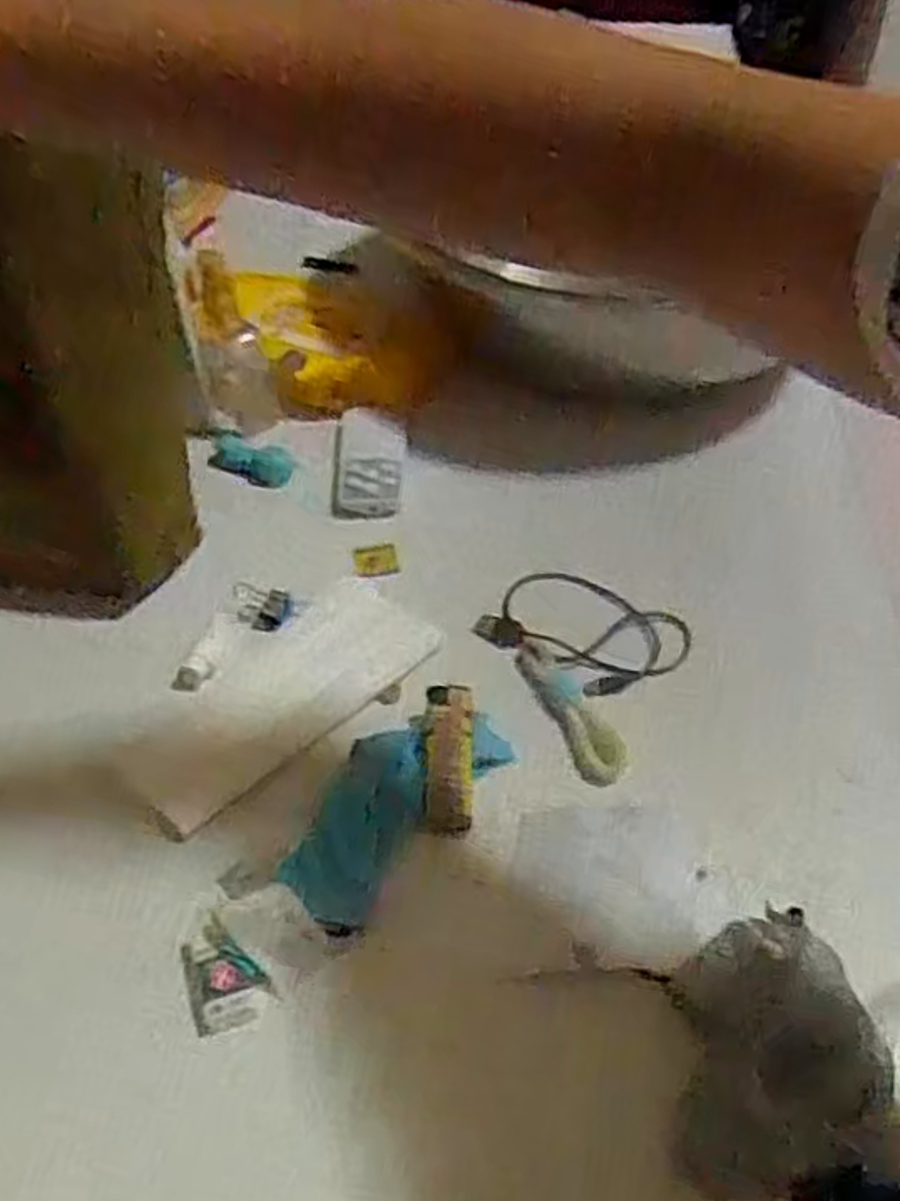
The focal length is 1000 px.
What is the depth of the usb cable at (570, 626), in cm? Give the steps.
Endpoints: (498, 599), (678, 671)
Physical span ≈ 11.3 cm
Apparent span = √((678 - 498)² + (671 - 599)²) = 194 px
Distance = focal length · physical span / apparent span = 1000 · 11.3 / 194 = 58.2 cm
